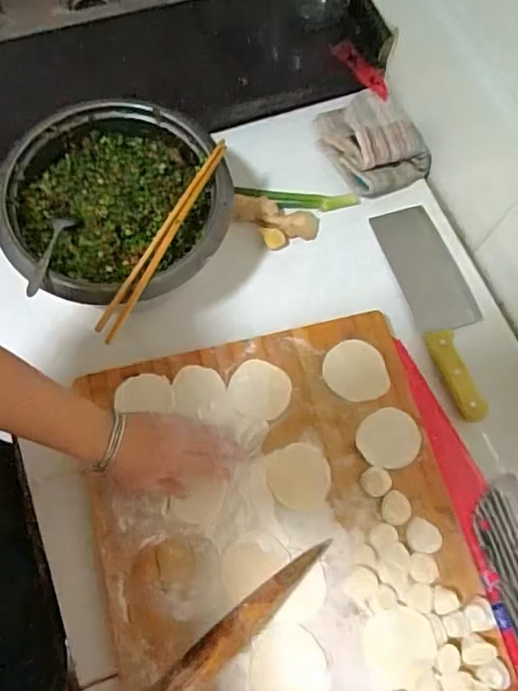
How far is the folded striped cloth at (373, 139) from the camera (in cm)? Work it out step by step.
Opposite edges: (356, 94), (406, 187)
Physical size ≈ 14.2 cm
Size in pixels = √((406 - 356)² + (187 - 94)²) = 106 px
Focal length ≈ 540 px
Depth = focal length × physical size / size in pixels = 540 × 14.2 / 106 = 72.3 cm
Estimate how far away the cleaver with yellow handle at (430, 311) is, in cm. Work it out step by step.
Opposite edges: (390, 212), (484, 418)
Physical size ≈ 27.6 cm
Size in pixels = √((484 - 390)² + (418 - 212)²) = 226 px
Depth = focal length × physical size / size in pixels = 540 × 27.6 / 226 = 65.9 cm
